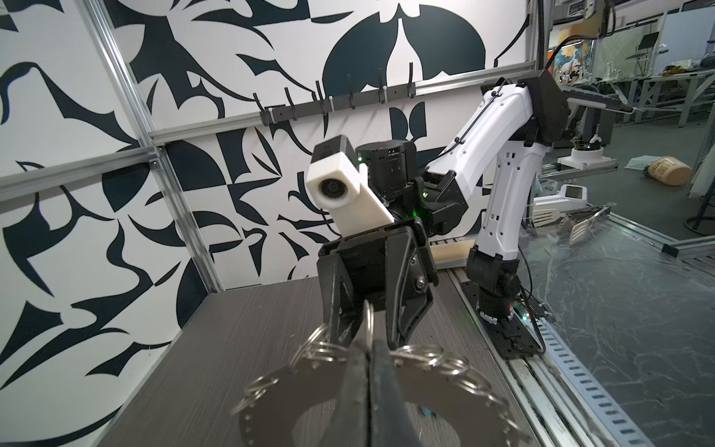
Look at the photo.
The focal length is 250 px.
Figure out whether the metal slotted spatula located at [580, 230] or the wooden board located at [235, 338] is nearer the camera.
The wooden board.
